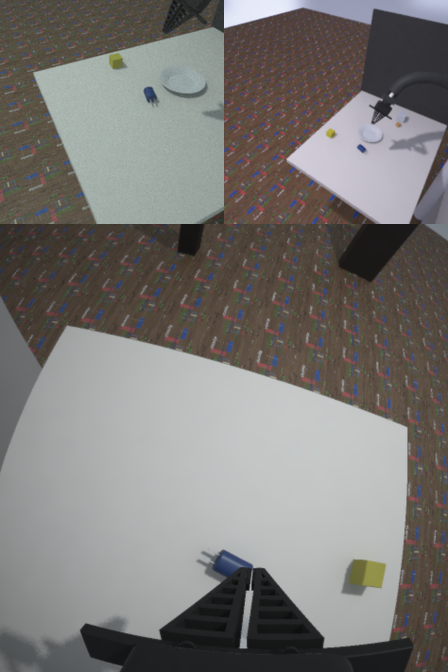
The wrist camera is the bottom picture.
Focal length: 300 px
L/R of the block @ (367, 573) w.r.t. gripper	right
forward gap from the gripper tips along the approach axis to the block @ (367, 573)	219 mm
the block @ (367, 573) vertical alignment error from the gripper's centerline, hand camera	137 mm down
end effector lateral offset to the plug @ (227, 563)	43 mm to the left
